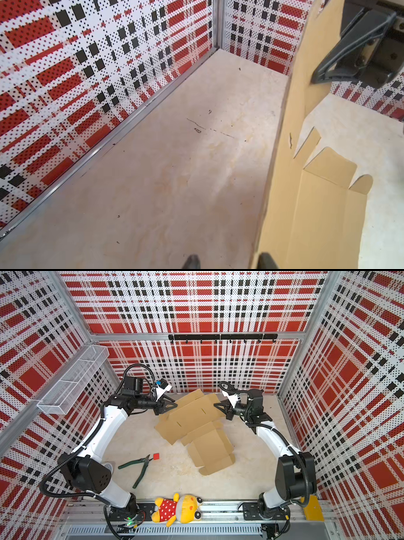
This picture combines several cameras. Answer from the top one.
(1) Along the approach vector, what's the offset from the TCP to the paper box at pixel (317,217) in cm?
Solution: 18.0cm
(2) Should the hand be moved left or right to match up with the paper box at pixel (317,217)?
Solution: right
